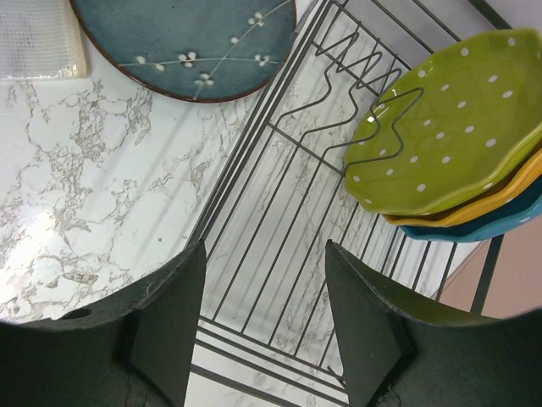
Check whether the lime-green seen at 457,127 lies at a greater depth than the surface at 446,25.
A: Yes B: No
B
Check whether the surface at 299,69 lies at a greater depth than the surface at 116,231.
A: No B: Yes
B
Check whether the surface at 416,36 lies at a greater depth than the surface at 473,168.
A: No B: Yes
B
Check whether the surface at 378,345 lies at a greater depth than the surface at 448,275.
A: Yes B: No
B
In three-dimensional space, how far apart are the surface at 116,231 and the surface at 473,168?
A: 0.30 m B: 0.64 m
A
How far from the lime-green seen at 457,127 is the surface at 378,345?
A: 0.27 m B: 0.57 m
A
